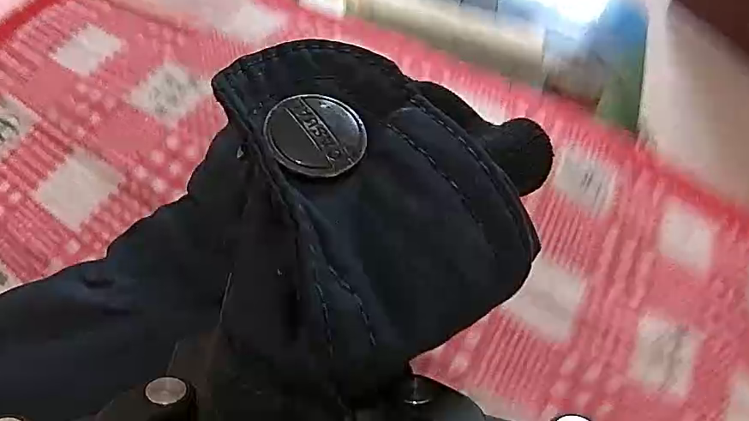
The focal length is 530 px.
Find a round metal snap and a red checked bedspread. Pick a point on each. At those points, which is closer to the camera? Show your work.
Round metal snap: at (315, 135), depth ≈ 9.6 cm
Red checked bedspread: at (693, 303), depth ≈ 21.6 cm
Comparison: 9.6 < 21.6
Closer: round metal snap
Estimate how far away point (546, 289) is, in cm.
22.5
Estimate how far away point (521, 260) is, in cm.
8.8
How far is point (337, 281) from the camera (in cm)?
8.3
